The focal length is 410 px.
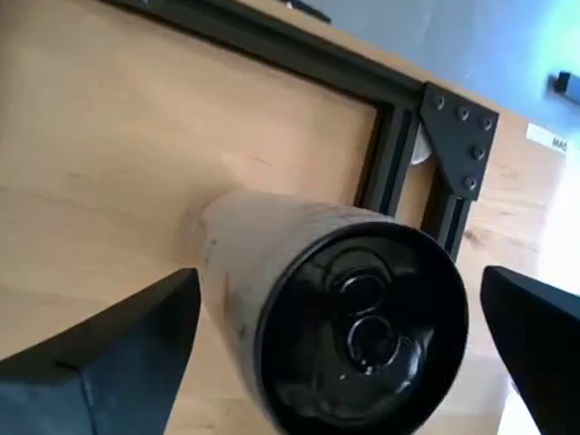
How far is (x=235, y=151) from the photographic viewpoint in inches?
9.21

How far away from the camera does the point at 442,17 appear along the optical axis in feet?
3.945

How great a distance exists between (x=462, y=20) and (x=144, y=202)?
1369 millimetres

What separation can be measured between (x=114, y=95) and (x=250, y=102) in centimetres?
7.1

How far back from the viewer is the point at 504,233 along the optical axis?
0.301 meters

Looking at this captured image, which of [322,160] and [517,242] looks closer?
[322,160]

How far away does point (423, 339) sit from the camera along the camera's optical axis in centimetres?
10.1

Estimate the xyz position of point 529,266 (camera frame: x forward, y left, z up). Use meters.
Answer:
(0.315, -0.188, -0.039)

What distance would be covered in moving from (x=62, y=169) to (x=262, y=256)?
0.153m

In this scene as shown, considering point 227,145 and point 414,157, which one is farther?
point 414,157

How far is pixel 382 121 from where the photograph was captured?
26.0 cm

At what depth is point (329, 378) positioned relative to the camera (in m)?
0.092

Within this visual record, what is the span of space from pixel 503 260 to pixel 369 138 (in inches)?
5.61

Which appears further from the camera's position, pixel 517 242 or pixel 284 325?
pixel 517 242

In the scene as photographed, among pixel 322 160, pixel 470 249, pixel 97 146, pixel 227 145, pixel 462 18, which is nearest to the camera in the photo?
pixel 97 146

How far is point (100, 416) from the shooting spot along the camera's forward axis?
64mm

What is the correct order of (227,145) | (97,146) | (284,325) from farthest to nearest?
(227,145), (97,146), (284,325)

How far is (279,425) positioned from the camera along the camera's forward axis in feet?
0.286

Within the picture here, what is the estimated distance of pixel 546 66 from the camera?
56.41 inches

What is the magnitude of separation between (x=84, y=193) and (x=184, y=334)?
0.482ft

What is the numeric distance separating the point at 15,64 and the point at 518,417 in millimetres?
419

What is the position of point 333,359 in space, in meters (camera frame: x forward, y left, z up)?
(0.092, -0.010, -0.032)

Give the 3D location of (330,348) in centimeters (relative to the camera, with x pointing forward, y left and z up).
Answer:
(9.2, -0.9, -2.9)
